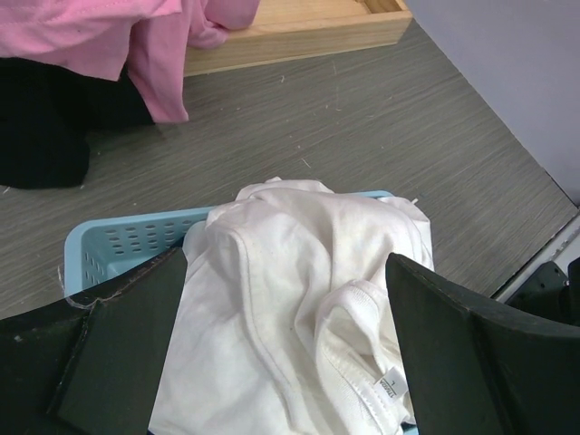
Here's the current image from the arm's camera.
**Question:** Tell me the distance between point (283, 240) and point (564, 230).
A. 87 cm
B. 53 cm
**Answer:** B

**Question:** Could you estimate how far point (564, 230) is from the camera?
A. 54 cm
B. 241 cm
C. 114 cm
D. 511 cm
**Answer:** A

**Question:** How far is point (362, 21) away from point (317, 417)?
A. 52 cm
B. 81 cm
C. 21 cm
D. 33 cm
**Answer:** A

